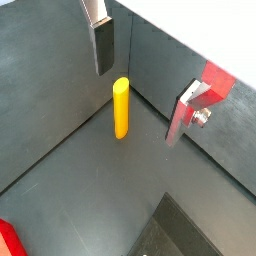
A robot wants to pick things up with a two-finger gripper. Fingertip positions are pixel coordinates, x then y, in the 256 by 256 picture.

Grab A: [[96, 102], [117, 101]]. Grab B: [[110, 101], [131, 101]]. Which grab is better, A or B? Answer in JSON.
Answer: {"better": "B", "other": "finger_hits_object"}

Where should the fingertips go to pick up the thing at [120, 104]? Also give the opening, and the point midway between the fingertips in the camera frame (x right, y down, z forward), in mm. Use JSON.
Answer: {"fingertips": [[108, 102], [134, 101]], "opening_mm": 49, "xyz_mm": [-7, -37, 292]}

